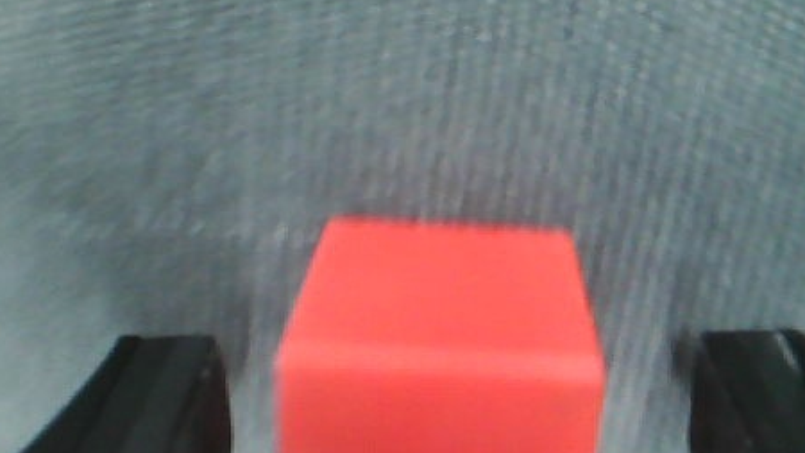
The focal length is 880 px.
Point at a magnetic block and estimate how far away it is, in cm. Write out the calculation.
Position in the image: (437, 414)
Endpoints: (278, 414), (600, 414)
Apparent span = 600 - 278 = 322 px
Actual span ~ 3.3 cm
Depth = focal length * actual span / apparent span = 880 * 3.3 / 322 = 9.0 cm
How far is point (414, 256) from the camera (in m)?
0.11
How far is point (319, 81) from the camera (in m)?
0.10
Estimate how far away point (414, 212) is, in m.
0.11
